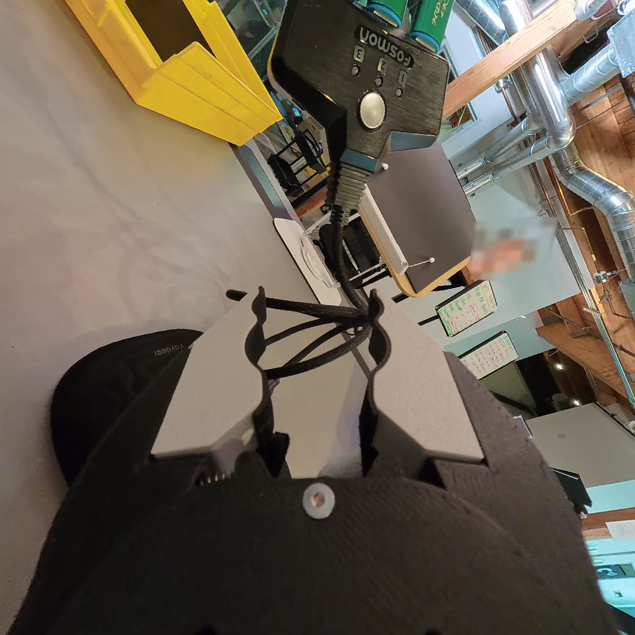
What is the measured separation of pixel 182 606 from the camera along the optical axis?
0.038 meters

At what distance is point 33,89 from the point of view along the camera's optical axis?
0.208 m

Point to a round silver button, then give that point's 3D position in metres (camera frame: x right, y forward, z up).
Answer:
(372,110), at (0.028, 0.135, 0.105)

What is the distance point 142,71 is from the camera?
11.24 inches

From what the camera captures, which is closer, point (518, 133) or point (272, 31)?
point (518, 133)

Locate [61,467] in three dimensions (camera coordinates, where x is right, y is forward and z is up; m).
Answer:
(-0.121, 0.126, -0.071)

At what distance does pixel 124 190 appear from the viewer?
241 mm

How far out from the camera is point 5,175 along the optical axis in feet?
0.542

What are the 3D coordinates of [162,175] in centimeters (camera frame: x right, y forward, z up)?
(-17.2, 29.7, 15.9)

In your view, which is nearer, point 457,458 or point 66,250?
point 457,458

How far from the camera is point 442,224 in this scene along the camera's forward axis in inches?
23.36

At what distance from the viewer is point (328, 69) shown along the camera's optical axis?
0.121 meters

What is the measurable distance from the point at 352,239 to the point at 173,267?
2114 mm

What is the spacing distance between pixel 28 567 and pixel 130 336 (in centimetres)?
11.9

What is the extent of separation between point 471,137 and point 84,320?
439.9cm

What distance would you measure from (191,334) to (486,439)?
0.205 metres

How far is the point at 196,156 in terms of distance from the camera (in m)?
0.381

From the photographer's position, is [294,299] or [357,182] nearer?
[357,182]
